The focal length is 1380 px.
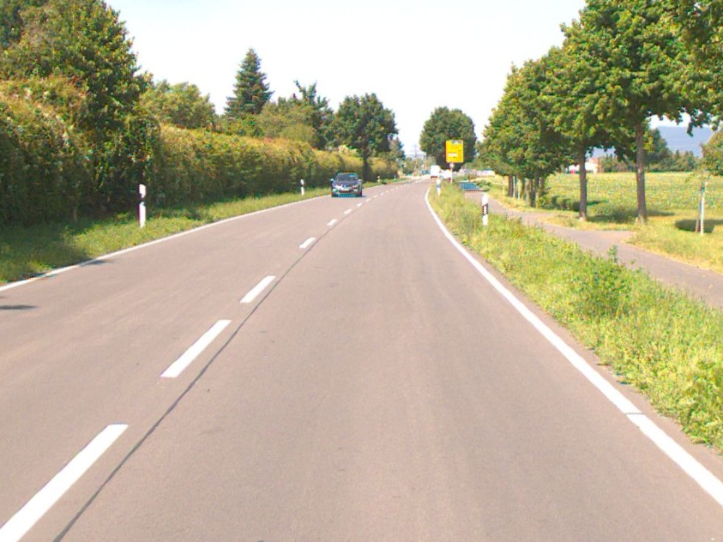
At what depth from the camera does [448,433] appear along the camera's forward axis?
329 inches

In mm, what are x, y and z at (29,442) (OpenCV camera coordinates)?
(-1887, 927, 8035)

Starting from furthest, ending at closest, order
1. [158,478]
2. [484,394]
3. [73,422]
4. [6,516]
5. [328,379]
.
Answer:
[328,379] > [484,394] > [73,422] > [158,478] > [6,516]

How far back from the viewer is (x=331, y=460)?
7580 millimetres

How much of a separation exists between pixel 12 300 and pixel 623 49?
39.9 metres

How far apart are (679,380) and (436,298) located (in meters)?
7.77

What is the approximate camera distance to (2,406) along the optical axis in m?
9.26

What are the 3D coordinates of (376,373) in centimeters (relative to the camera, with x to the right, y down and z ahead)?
(12, 76, 1086)

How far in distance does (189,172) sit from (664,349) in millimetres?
40856

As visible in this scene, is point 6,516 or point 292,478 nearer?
point 6,516

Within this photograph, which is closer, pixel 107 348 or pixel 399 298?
pixel 107 348

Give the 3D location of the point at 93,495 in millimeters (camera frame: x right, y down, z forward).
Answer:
(-1276, 1015, 6745)

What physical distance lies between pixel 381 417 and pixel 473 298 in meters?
8.55

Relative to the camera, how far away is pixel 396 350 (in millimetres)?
12528

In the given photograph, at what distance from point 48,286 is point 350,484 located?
500 inches

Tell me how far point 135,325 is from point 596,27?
1696 inches

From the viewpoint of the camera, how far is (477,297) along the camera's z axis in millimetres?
17582

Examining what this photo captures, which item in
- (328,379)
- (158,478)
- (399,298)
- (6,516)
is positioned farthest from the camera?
(399,298)

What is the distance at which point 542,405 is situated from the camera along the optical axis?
940 centimetres

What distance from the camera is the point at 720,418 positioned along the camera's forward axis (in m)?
8.17

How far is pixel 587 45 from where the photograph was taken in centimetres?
5396

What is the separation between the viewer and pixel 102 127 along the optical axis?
3838 cm

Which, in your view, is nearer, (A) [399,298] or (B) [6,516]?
(B) [6,516]
